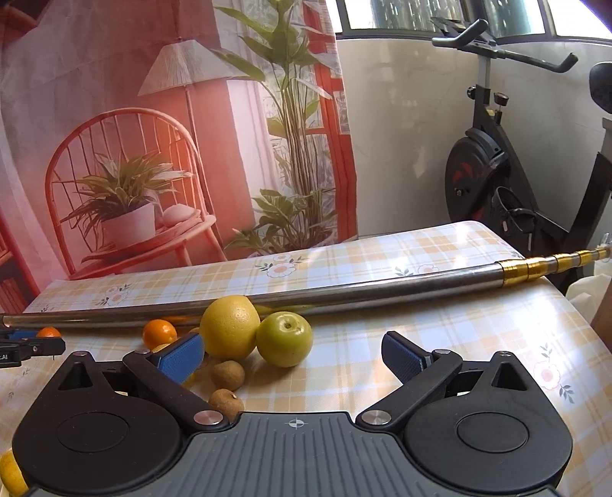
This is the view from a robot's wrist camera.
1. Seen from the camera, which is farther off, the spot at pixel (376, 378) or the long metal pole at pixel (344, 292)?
the long metal pole at pixel (344, 292)
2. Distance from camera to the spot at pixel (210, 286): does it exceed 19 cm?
yep
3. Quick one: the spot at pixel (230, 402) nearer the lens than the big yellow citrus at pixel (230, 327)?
yep
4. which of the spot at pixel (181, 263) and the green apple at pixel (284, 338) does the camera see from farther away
the spot at pixel (181, 263)
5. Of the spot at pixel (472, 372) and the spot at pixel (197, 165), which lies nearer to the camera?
the spot at pixel (472, 372)
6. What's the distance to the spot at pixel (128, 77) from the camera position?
~45.4 cm
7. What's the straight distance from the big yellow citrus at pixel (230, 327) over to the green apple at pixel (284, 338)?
~4.6 cm
